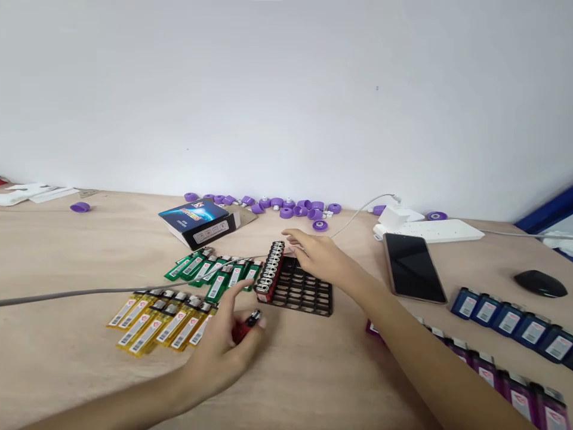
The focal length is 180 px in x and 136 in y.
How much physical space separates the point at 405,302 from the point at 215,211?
42.3cm

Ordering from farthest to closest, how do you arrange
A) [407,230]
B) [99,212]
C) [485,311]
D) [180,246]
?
[99,212] > [407,230] > [180,246] > [485,311]

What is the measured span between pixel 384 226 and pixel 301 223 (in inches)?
7.83

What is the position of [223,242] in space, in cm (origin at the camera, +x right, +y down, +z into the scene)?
(-15.4, 8.7, 43.6)

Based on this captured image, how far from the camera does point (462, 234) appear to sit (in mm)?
476

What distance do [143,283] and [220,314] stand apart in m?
0.23

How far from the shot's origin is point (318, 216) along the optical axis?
20.01 inches

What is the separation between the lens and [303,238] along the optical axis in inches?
11.56

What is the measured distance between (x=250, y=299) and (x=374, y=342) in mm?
194

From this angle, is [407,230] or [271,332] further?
[407,230]

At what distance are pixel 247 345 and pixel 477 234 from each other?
0.57 m

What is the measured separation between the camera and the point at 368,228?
507 mm

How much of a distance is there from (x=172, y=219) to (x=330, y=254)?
1.128ft

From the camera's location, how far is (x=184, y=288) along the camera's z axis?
32.4 cm

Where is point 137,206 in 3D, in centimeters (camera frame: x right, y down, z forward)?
(-49.9, -3.6, 56.9)

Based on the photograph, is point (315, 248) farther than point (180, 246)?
No

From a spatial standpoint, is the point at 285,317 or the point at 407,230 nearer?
the point at 285,317

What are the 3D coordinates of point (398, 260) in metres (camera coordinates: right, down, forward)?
(0.639, 0.348, 1.152)

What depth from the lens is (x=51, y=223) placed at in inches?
18.24

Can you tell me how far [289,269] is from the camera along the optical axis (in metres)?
0.37

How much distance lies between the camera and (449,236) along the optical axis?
1.537ft

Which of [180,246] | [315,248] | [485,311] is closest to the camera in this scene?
[315,248]

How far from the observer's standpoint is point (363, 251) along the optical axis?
1.474ft
